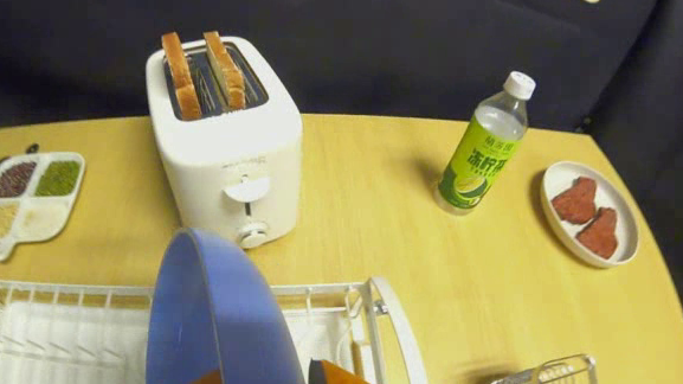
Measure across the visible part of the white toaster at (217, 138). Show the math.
Actual size ≈ 12.1 cm
Opposite edges: (158, 151), (302, 122)
Size in pixels = sqrt((302 - 158)^2 + (151 - 122)^2) = 147 px
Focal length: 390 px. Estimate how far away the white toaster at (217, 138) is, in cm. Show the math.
Distance = focal length * actual size / size in pixels = 390 * 12.1 / 147 = 32.1 cm
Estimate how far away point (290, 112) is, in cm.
32.4
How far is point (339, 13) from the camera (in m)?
0.490
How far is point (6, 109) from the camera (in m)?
0.534
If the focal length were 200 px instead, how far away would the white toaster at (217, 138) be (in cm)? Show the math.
Distance = focal length * actual size / size in pixels = 200 * 12.1 / 147 = 16.5 cm
